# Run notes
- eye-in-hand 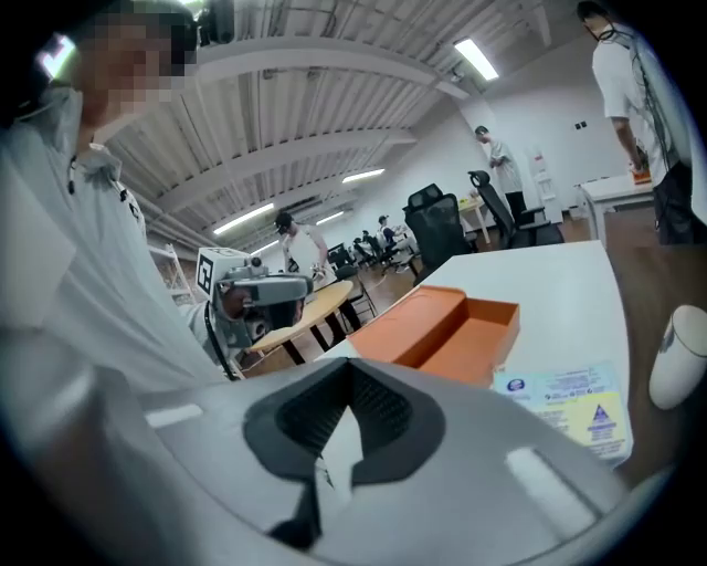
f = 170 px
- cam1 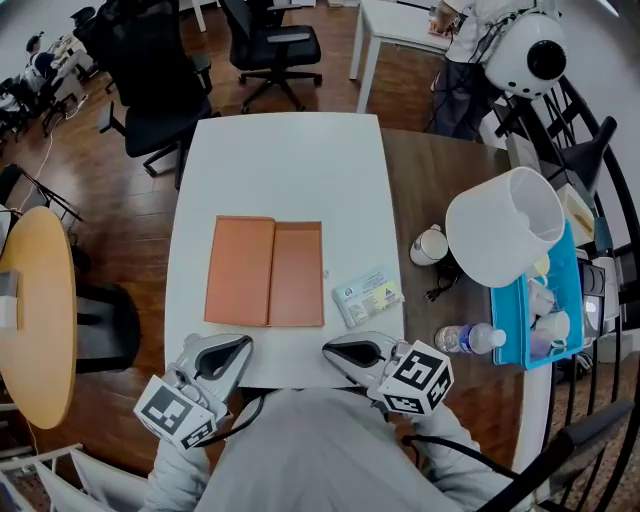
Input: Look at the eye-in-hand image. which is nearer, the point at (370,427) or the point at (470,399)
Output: point at (470,399)
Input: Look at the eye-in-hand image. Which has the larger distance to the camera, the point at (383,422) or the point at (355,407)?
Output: point at (355,407)
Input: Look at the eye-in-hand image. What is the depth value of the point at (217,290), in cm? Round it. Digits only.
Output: 20
